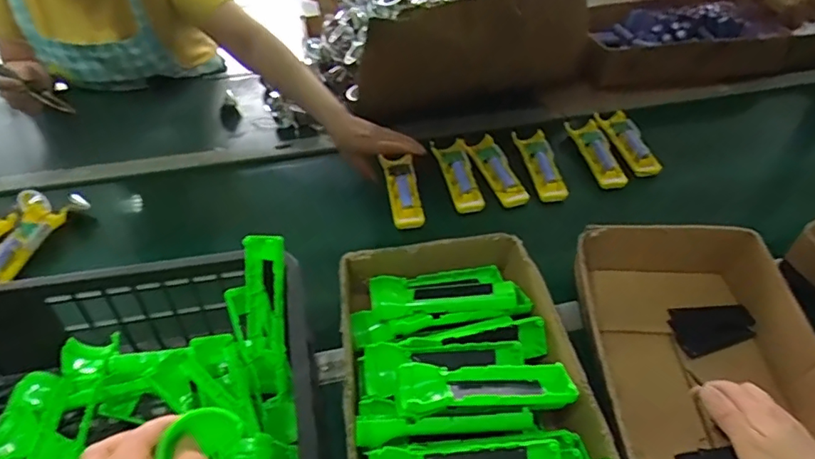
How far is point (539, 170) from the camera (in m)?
0.855
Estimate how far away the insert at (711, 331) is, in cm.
63.9
